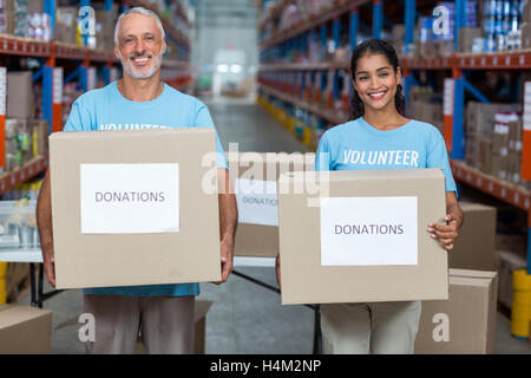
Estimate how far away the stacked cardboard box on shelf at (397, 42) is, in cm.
687.1
